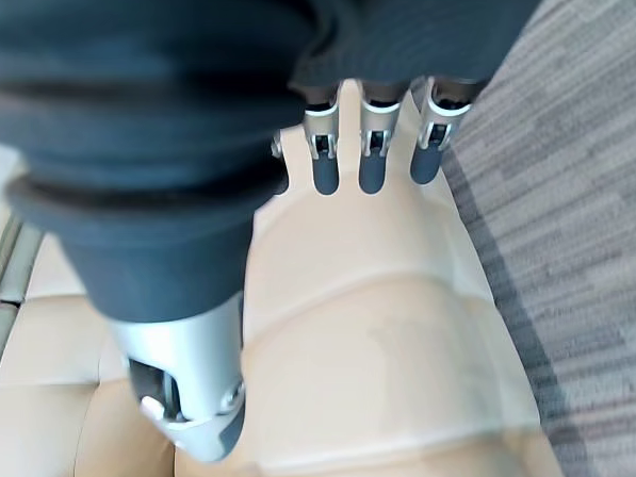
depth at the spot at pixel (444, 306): 40 cm
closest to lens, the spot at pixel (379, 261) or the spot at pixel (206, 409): the spot at pixel (206, 409)
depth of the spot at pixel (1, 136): 4 cm
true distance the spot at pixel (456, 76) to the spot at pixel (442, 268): 39 cm
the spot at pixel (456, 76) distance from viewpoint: 8 cm
